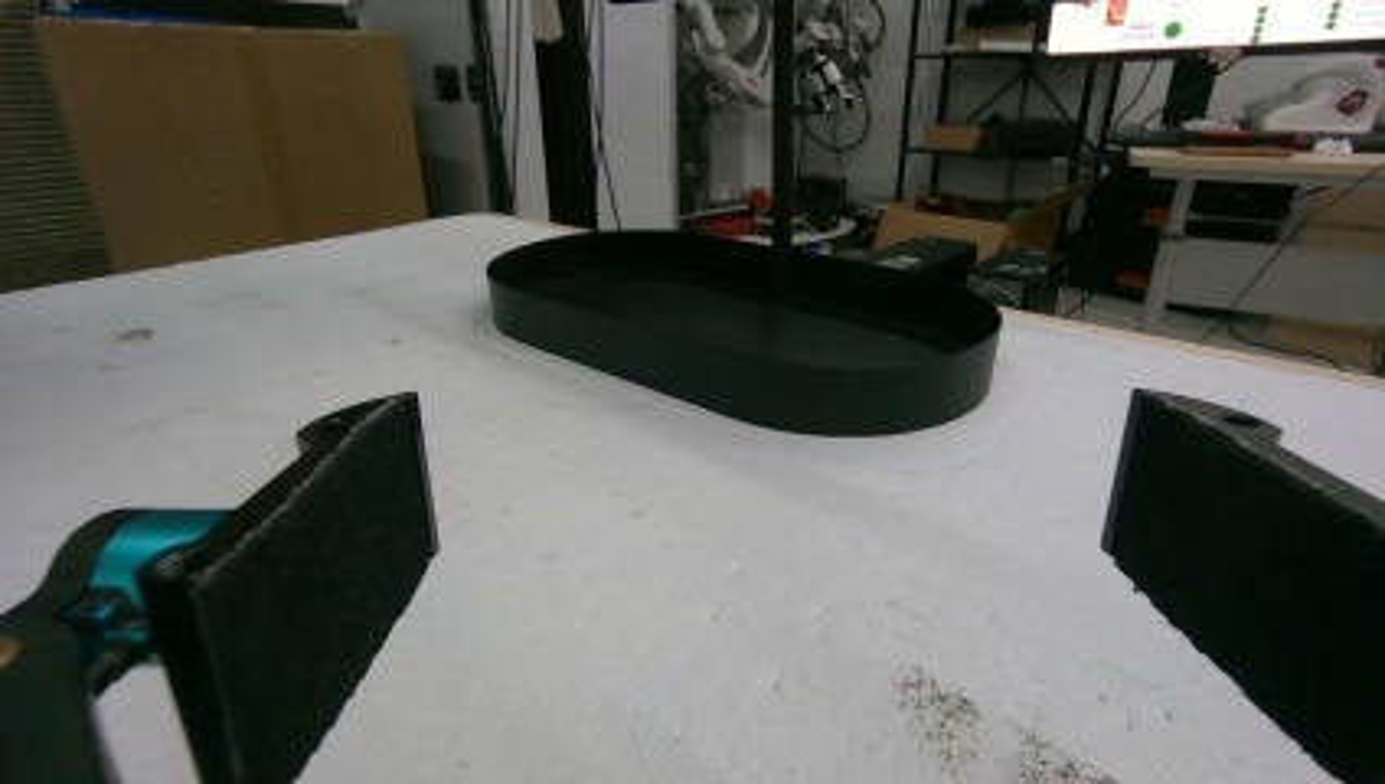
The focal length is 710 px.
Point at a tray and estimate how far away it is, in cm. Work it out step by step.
Position in the image: (844, 347)
Opposite edges: (491, 290), (990, 375)
Apparent size = sqrt((990 - 491)^2 + (375 - 290)^2) = 506 px
Physical size: about 24.8 cm
Depth = focal length * physical size / apparent size = 710 * 24.8 / 506 = 34.8 cm
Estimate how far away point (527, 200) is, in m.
1.451
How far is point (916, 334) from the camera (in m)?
0.369
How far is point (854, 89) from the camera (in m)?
2.702
